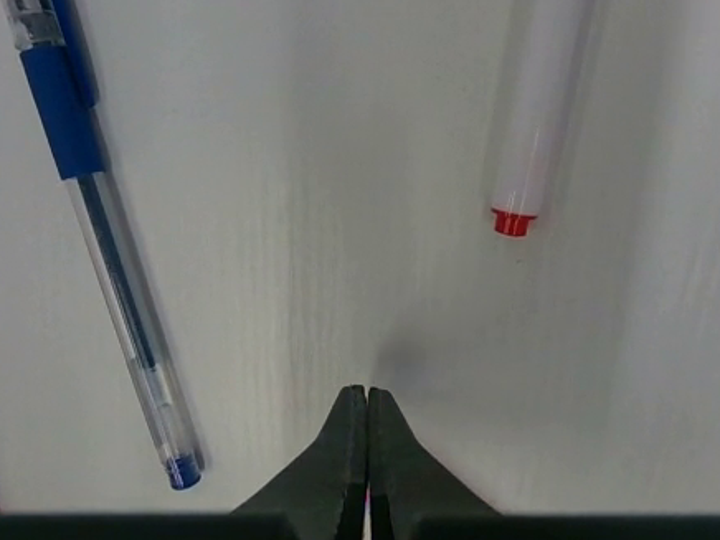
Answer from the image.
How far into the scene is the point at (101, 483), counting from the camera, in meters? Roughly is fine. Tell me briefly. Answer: The point at (101, 483) lies at roughly 0.18m from the camera.
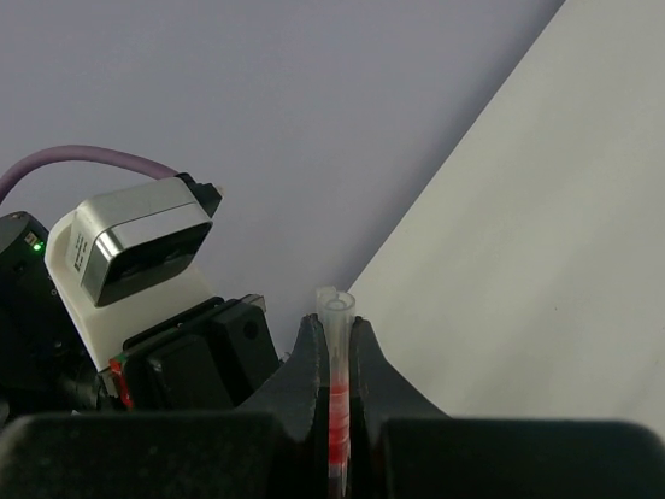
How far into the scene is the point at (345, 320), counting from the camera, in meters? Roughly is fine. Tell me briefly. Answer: The point at (345, 320) lies at roughly 0.14m from the camera.
